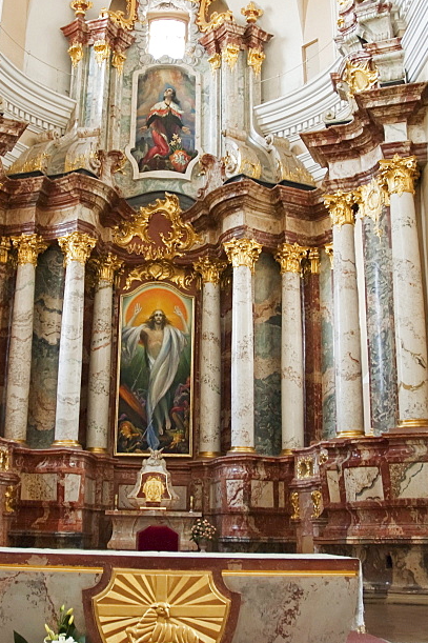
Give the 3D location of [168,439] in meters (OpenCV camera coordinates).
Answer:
(-0.87, 2.26, 17.12)

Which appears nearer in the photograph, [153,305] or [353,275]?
[353,275]

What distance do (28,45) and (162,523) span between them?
1044 cm

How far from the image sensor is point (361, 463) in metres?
12.8

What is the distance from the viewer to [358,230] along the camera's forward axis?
14871 millimetres

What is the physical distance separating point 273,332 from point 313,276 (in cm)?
131

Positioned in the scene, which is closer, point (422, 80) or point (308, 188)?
point (422, 80)

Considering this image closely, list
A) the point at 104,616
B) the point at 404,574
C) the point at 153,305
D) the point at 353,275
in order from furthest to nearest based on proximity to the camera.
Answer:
the point at 153,305 > the point at 353,275 > the point at 404,574 > the point at 104,616

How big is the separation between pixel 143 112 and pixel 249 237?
14.3 feet

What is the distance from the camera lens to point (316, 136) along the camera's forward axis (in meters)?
14.8

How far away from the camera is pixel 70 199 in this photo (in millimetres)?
16728

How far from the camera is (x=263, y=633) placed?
4.13 meters

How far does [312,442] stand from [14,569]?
1215 cm

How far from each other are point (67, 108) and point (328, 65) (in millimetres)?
5523

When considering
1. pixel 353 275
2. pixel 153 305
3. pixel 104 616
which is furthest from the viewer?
pixel 153 305

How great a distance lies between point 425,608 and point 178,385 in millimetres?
7537

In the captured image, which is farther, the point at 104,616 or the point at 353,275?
the point at 353,275

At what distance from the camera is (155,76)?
1941 centimetres

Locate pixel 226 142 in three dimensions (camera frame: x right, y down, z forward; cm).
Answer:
(25, -362, 1784)

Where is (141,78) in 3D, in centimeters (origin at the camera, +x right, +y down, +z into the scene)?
(-160, -536, 1936)

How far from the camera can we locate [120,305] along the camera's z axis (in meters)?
17.8

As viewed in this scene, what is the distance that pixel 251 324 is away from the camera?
648 inches

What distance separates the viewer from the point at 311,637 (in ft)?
13.7
